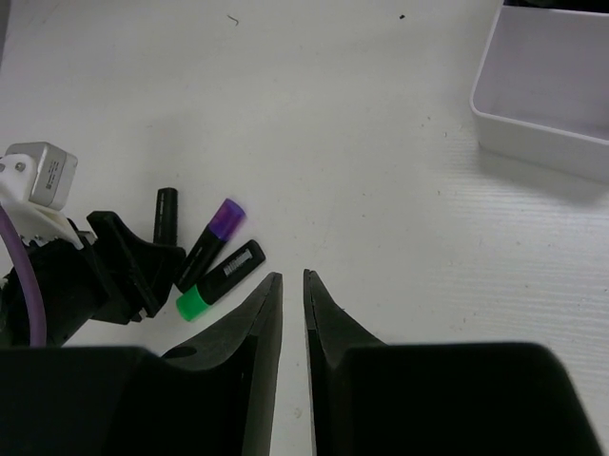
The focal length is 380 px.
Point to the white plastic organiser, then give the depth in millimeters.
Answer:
(533, 133), 201 millimeters

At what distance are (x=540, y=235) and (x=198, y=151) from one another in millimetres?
320

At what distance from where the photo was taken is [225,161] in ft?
1.242

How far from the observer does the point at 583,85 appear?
0.215m

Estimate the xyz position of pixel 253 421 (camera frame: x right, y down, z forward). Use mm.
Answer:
(-11, 40, 77)

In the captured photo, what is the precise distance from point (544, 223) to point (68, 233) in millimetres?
326

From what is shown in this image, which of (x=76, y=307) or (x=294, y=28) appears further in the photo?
(x=294, y=28)

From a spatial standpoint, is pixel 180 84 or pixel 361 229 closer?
pixel 361 229

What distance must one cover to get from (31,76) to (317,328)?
706 millimetres

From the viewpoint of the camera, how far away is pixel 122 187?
449 mm

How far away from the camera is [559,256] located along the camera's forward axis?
0.241 m

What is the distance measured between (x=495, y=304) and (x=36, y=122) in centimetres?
65.0

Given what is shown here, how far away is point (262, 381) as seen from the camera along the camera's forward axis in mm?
90

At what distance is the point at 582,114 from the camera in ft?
0.776

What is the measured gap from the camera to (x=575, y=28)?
7.03 inches

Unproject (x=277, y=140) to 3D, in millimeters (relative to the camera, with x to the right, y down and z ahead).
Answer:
(-27, -85, 352)

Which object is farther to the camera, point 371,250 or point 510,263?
point 371,250

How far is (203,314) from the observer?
371 millimetres
